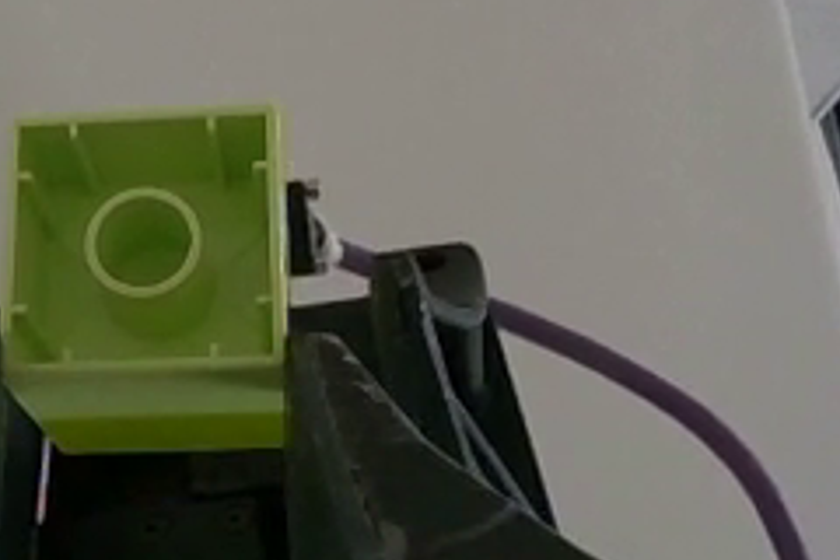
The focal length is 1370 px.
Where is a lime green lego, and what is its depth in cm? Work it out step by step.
Pixel: (145, 243)
Opposite edges: (145, 117), (145, 449)
Apparent size = 449 - 117 = 332 px
Real size ≈ 4.3 cm
Distance = focal length * real size / apparent size = 1370 * 4.3 / 332 = 17.7 cm
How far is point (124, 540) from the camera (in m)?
0.242
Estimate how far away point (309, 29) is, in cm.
85.6
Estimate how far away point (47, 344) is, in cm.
15.9
